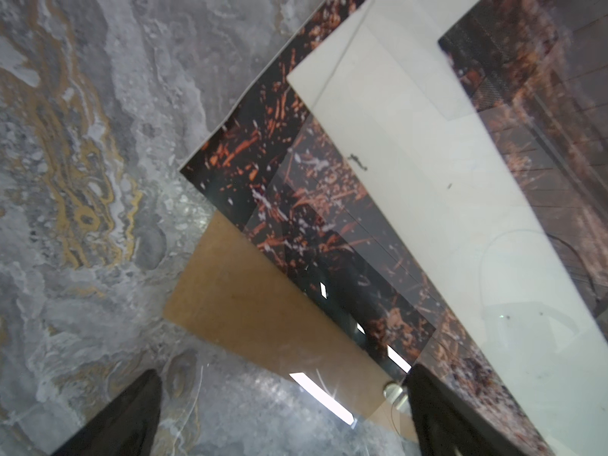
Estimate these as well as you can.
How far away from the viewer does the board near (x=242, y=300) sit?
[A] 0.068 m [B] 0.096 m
[B]
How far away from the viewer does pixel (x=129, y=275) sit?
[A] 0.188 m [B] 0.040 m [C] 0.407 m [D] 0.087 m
[D]
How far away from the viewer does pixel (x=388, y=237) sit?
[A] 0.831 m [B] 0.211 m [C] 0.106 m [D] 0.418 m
[C]
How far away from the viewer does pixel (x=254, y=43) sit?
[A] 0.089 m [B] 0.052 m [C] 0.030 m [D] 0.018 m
[A]
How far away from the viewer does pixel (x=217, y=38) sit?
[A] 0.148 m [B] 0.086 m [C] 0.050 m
[B]
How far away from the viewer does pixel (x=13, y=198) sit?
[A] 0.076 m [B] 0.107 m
[A]
